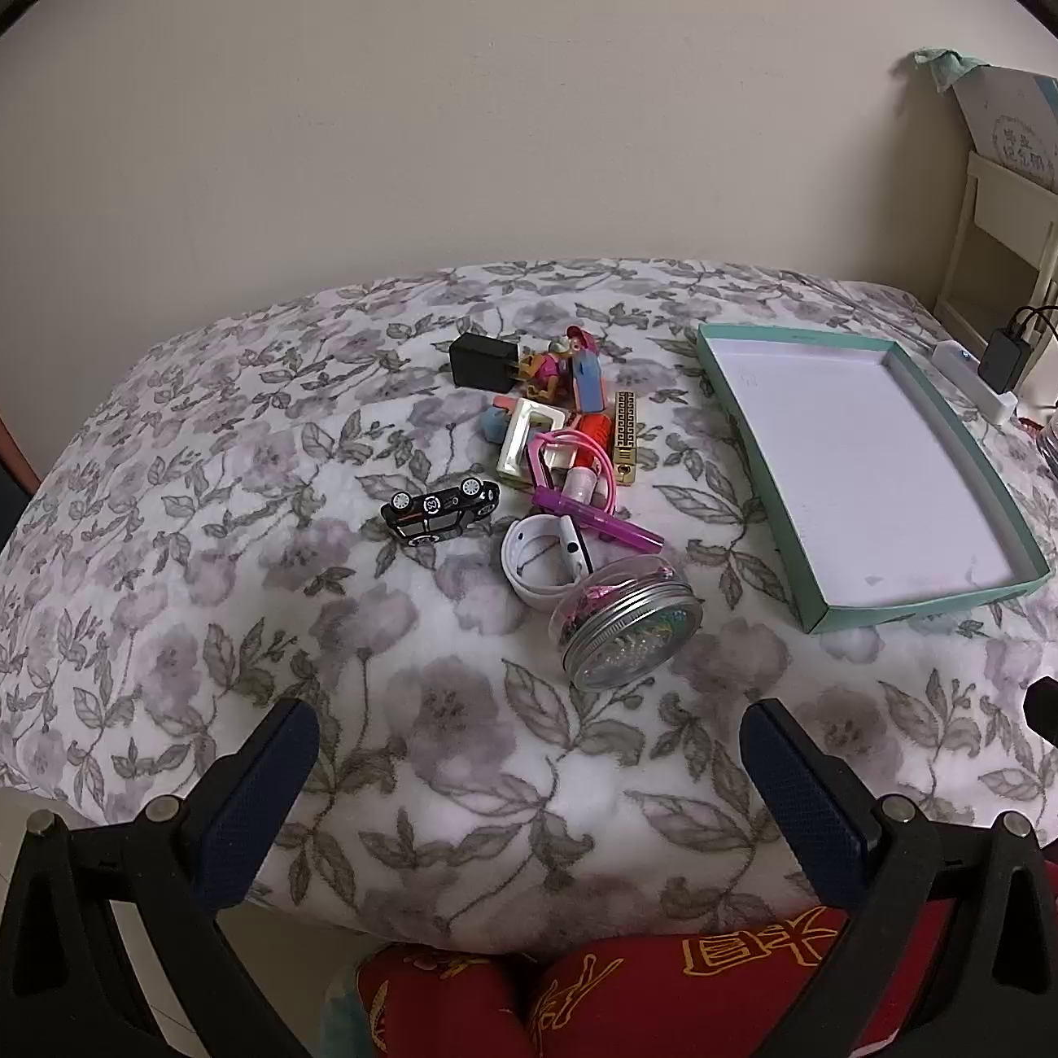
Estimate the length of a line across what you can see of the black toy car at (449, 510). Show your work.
Physical size ≈ 7.0 cm
Edge pixels: (385, 525), (498, 500)
Size in pixels = sqrt((498 - 385)^2 + (525 - 500)^2) = 116 px
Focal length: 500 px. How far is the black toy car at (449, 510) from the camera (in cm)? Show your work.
Depth = focal length * physical size / size in pixels = 500 * 7.0 / 116 = 30.2 cm
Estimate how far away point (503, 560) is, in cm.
28.1
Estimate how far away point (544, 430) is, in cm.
32.2
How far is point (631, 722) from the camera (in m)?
0.233
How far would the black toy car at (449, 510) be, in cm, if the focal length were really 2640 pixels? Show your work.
Depth = focal length * physical size / size in pixels = 2640 * 7.0 / 116 = 159.3 cm
